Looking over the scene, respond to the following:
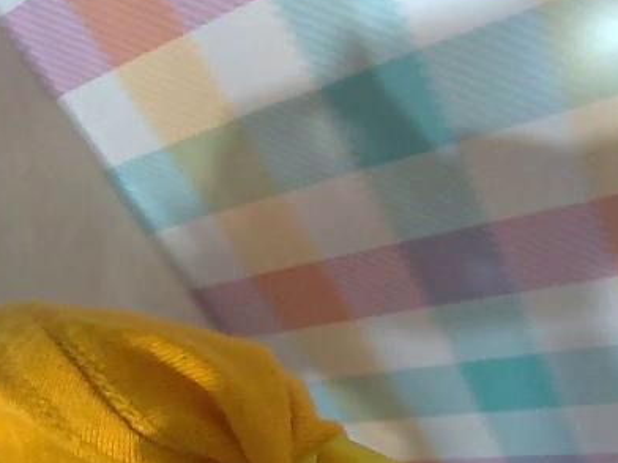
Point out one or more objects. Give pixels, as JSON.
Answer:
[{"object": "mustard-orange t-shirt", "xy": [49, 394]}]

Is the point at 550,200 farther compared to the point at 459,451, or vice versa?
the point at 459,451

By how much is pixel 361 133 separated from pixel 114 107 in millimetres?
240

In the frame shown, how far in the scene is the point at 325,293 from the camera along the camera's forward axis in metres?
0.673

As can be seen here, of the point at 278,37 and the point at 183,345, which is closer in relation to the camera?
the point at 183,345

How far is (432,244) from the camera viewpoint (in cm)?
59.8

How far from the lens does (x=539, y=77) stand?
0.479m

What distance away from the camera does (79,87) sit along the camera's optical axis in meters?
0.581

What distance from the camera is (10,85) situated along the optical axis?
1.799ft

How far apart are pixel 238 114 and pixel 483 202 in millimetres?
232

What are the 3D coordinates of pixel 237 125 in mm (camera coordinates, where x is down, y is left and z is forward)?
(-98, 66, 568)

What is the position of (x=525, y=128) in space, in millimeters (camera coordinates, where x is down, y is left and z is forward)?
(-83, -173, 505)

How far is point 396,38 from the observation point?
1.592 ft

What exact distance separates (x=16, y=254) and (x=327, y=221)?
0.939 feet

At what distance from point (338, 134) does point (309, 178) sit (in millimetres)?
57

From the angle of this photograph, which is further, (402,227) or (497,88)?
(402,227)

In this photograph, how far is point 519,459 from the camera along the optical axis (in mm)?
768

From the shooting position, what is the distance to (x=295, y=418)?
86 millimetres
